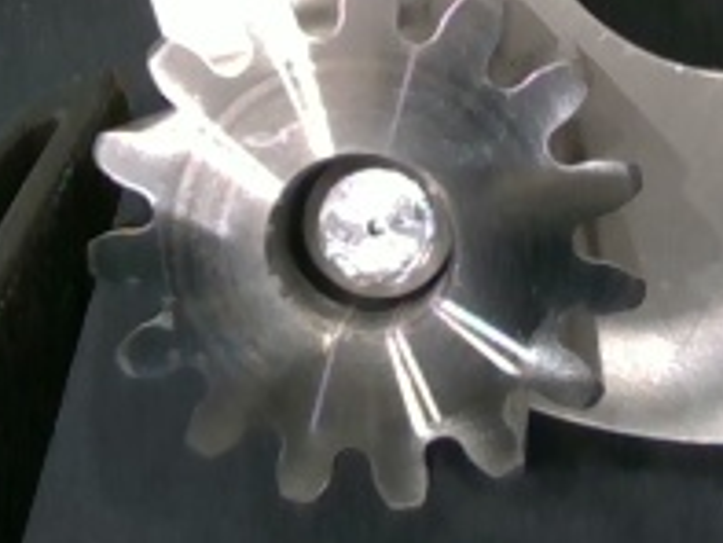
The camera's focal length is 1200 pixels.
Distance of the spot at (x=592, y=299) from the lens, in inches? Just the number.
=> 4.1
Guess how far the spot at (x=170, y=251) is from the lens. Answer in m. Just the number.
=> 0.103
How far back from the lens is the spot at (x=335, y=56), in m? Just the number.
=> 0.100
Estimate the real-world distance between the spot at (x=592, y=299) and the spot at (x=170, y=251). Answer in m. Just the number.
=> 0.036
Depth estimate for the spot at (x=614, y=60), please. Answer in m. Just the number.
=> 0.131
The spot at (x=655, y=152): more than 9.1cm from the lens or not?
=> Yes.
